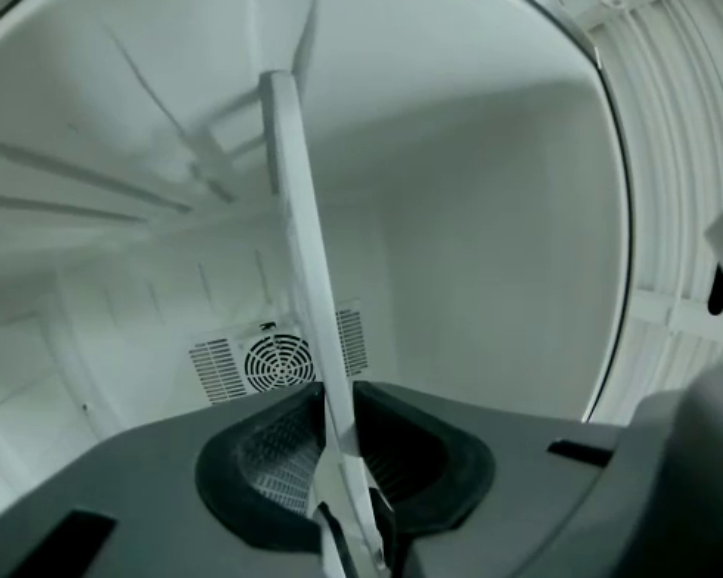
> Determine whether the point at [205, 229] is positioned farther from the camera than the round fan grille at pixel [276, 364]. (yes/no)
No
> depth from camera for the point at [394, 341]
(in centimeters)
The point at [394, 341] sits about 27.4 centimeters away.
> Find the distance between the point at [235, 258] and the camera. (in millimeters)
Its depth is about 197 millimeters.
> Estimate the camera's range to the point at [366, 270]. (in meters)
I'd estimate 0.244 meters.
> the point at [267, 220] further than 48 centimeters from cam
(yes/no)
No
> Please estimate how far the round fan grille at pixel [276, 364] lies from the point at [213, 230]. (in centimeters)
Straight line: 15.6 centimeters.
